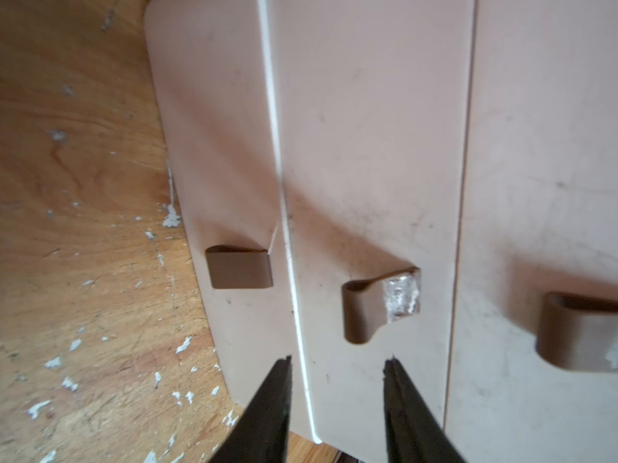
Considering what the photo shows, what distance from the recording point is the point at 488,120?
0.232ft

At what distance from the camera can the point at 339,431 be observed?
0.509ft

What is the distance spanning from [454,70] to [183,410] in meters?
0.22

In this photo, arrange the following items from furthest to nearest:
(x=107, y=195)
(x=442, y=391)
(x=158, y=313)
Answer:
1. (x=158, y=313)
2. (x=107, y=195)
3. (x=442, y=391)

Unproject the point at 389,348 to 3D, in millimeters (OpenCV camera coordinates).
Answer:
(37, 50, 117)

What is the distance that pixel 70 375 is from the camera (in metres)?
0.13

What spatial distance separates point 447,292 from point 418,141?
54 mm

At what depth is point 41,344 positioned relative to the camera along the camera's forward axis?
0.392ft

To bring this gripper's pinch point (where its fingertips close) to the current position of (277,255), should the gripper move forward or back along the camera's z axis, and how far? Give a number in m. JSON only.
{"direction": "forward", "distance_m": 0.038}

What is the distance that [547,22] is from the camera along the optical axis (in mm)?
58

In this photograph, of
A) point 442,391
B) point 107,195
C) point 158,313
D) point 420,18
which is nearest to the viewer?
point 420,18

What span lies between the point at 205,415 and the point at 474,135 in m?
0.23

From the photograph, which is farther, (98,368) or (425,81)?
(98,368)

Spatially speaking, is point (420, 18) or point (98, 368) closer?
point (420, 18)

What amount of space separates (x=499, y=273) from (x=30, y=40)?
0.622 ft

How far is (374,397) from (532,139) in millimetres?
126

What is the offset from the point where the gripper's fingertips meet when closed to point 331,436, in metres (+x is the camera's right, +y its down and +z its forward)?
(0.005, 0.069, 0.065)

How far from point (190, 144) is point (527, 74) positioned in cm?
14.2

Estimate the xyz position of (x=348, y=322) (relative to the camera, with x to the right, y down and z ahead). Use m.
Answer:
(0.015, 0.031, 0.094)

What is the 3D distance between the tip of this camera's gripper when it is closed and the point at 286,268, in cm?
5.3

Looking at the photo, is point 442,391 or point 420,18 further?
point 442,391

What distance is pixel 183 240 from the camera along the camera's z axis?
167 mm

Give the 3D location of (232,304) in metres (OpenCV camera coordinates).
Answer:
(-0.046, 0.042, 0.166)

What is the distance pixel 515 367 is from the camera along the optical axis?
8.9 cm

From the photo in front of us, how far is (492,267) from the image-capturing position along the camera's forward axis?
0.272 ft

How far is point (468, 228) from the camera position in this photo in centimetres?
8.3

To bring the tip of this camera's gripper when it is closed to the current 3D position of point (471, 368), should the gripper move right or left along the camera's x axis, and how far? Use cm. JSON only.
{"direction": "right", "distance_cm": 5.5}
